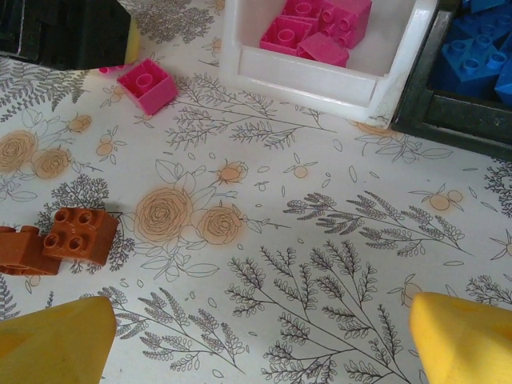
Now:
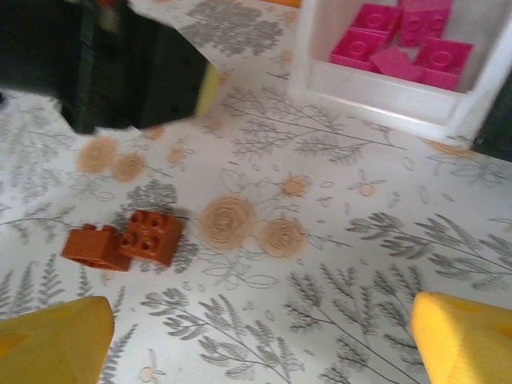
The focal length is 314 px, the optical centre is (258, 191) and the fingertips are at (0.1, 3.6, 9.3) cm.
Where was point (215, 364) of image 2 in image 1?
[158, 359]
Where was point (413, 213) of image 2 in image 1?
[344, 191]
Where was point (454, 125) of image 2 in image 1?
[374, 106]
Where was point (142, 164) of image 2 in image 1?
[67, 159]
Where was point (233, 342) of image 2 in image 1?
[176, 334]
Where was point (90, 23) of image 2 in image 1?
out of view
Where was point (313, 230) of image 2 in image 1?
[251, 214]
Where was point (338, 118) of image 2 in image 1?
[270, 103]
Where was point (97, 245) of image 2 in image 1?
[16, 248]
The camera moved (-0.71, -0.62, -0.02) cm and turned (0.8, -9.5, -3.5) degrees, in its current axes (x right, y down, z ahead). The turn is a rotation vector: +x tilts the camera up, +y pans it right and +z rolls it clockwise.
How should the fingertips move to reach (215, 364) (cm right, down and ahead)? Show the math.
Match in image 1: (158, 359)
Lens distortion: small, but the point shifts too little to triangulate reliably
Depth by eye ~ 17.9 cm
Right of the camera = (x - centre x) * depth / focal length = (215 - 258) * 17.9 / 314 = -2.5 cm
Down from the camera = (y - centre y) * depth / focal length = (364 - 191) * 17.9 / 314 = 9.9 cm
From the fingertips = (right, down, depth) - fingertips = (-2.5, 9.9, 17.9) - (0.1, 3.6, 9.3) = (-2.6, 6.3, 8.6) cm
Would closing now pinch that exact spot? no
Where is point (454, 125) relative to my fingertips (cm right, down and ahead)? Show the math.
Match in image 1: (374, 106)
Lens distortion: small
Without the rotation = (374, 106) rotated by (-0.8, 9.5, 3.5) degrees = (442, 113)
Disparity in x = 442 - 454 = -12 px
Pixels from centre = 442 - 258 = 184 px
Depth = (focal length * move right - pixels from centre * move ahead) / disparity = (314 * (-0.71) - 184 * (-0.02)) / (-12) = (-222.94 - (-3.68)) / (-12) = -219.26 / (-12) = 18.3 cm
Right of the camera ~ 11.6 cm
Down from the camera ~ -3.9 cm
From the fingertips = (right, down, depth) - fingertips = (11.6, -3.9, 18.3) - (0.1, 3.6, 9.3) = (11.5, -7.5, 9.0) cm
Would closing now pinch that exact spot? no
